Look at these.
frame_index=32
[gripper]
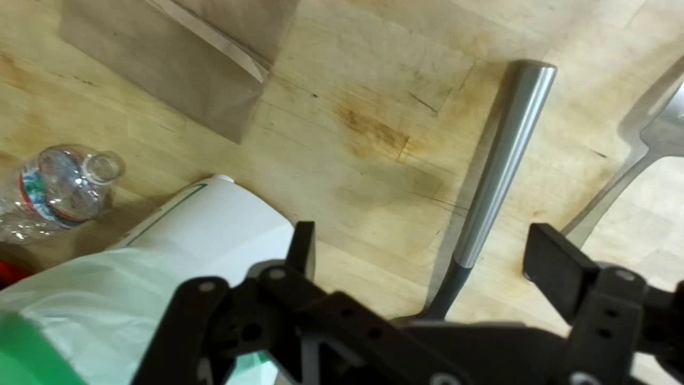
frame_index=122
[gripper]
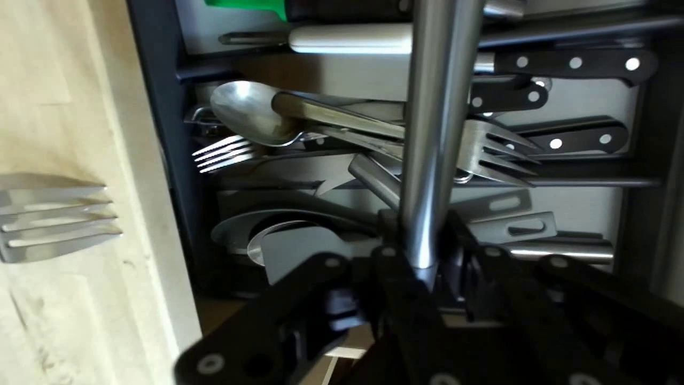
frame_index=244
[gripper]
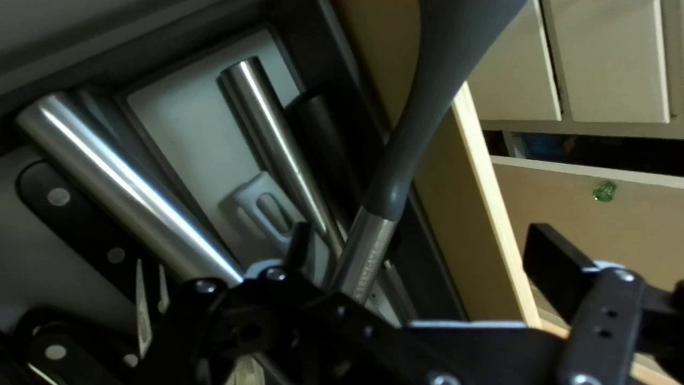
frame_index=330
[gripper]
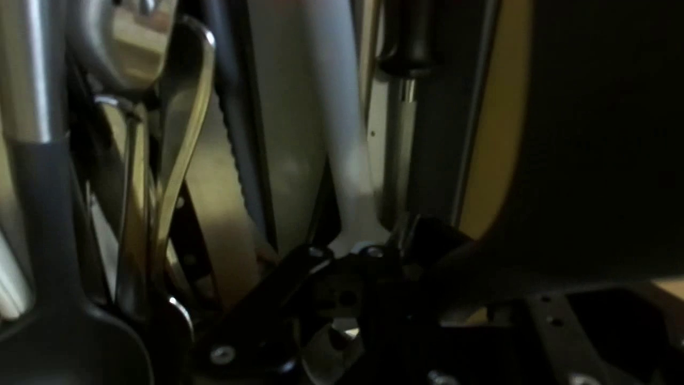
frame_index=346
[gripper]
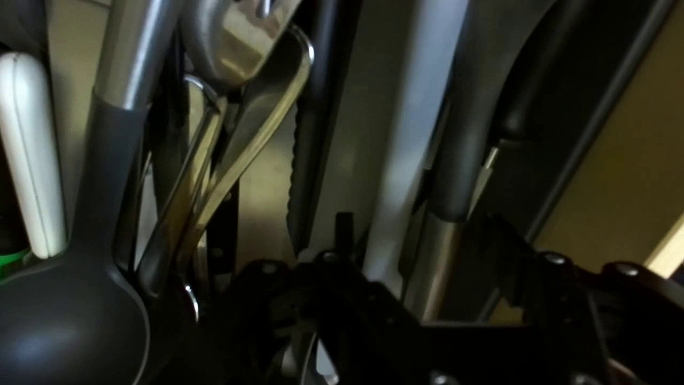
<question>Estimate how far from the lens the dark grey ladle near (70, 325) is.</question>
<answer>21.1 cm</answer>
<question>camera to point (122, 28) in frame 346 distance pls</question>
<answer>12.8 cm</answer>
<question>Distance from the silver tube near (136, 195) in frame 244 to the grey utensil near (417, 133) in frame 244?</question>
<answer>11.4 cm</answer>
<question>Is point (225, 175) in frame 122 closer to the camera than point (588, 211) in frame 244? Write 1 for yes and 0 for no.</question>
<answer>1</answer>
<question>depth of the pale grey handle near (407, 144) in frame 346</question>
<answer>17.0 cm</answer>
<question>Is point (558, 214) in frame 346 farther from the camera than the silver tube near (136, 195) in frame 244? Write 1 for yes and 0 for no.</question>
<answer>1</answer>
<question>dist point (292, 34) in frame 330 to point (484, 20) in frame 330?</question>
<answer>8.9 cm</answer>
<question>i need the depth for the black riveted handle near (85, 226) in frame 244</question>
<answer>16.9 cm</answer>
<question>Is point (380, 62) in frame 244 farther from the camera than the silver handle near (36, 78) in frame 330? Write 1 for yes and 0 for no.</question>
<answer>1</answer>
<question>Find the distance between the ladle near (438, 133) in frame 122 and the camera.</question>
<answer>12.8 cm</answer>
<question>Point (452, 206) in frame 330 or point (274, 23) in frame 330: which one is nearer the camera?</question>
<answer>Point (274, 23) in frame 330</answer>
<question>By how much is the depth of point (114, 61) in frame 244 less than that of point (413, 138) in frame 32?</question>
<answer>15.2 cm</answer>
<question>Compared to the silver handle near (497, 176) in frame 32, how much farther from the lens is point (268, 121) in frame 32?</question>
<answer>5.1 cm</answer>
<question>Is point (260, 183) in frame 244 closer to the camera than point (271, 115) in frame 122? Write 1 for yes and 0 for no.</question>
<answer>1</answer>
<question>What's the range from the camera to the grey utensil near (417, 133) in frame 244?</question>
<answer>16.8 cm</answer>
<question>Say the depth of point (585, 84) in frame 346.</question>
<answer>15.9 cm</answer>
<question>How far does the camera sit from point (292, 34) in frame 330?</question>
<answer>19.2 cm</answer>
